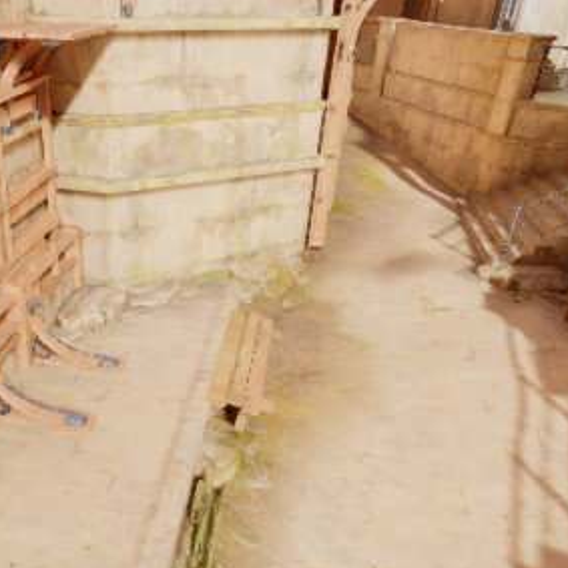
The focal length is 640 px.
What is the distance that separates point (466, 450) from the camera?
8.74m

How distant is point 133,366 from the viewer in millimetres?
8795

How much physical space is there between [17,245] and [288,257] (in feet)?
17.4

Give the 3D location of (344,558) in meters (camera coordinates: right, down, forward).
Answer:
(0.67, 3.13, 7.13)

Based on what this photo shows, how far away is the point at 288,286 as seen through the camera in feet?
38.9

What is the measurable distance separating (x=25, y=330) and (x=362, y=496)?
192 inches

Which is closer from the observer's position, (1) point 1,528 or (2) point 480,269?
(1) point 1,528

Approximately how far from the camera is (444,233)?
13954 millimetres

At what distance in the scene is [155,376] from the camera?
8.62 meters

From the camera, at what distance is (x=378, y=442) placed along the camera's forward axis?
28.7 feet

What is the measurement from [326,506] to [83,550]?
322 cm

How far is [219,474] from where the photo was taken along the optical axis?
7543 millimetres

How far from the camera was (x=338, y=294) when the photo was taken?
1197 centimetres

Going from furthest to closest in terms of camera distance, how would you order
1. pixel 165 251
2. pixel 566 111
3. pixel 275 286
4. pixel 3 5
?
pixel 566 111, pixel 275 286, pixel 165 251, pixel 3 5

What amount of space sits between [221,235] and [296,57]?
3.07m

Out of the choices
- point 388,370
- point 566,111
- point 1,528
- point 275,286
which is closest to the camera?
point 1,528

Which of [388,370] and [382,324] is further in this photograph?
[382,324]

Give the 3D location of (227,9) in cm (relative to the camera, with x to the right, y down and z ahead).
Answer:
(-94, -400, 1030)

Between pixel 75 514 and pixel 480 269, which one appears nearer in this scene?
pixel 75 514

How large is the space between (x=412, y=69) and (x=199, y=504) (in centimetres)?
1392

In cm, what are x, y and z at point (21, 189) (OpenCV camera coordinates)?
(-358, -126, 850)

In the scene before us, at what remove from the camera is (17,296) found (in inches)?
312

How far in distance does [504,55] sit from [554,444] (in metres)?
9.16
